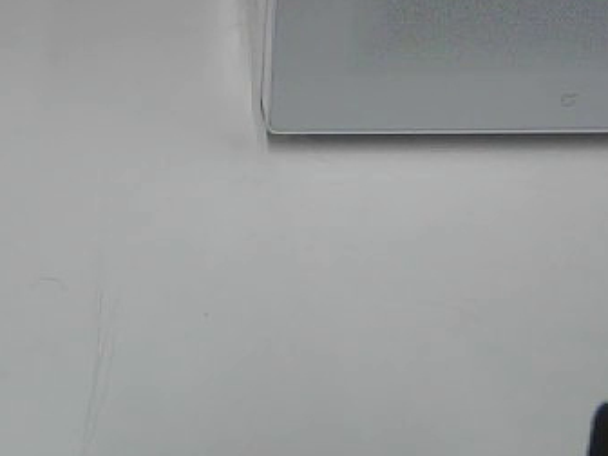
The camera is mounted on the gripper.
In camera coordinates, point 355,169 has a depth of 55.5 cm.
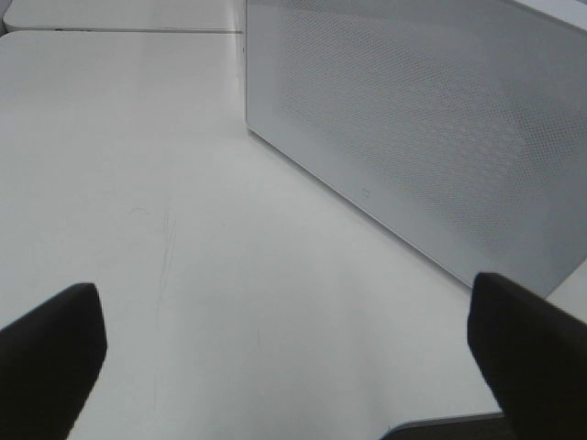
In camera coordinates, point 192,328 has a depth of 39.1 cm.
